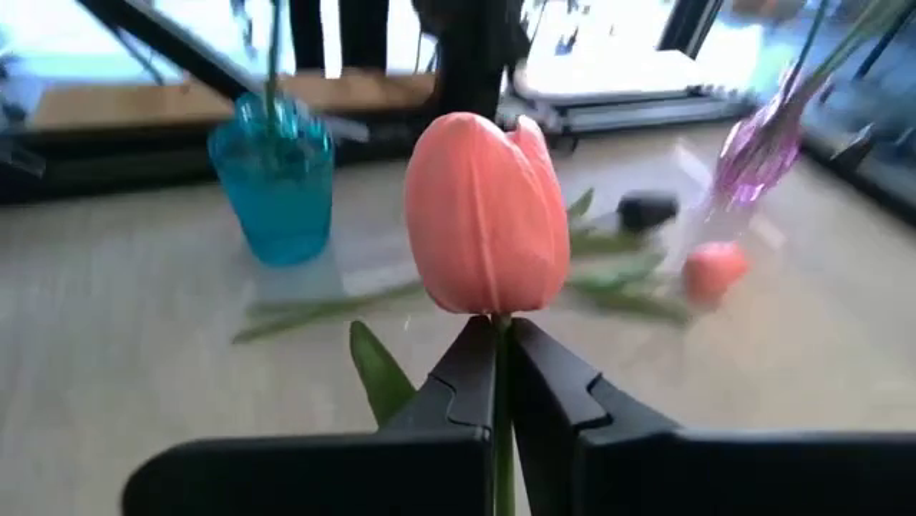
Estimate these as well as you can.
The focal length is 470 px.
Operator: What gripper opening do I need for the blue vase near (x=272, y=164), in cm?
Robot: 6.5 cm
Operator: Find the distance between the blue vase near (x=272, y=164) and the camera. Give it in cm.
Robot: 26.1 cm
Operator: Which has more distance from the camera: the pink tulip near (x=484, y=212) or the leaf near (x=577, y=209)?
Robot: the leaf
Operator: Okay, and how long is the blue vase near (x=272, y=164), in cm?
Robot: 10.4 cm
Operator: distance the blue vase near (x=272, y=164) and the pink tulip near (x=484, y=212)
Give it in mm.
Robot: 203 mm
